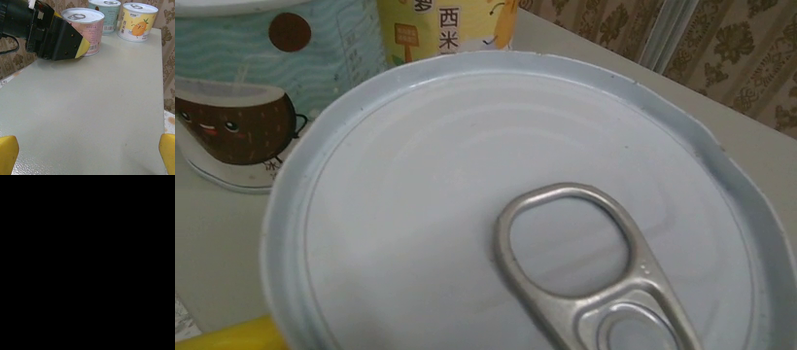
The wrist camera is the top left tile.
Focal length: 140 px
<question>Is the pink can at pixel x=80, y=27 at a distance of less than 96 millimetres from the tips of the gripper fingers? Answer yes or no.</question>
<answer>No</answer>
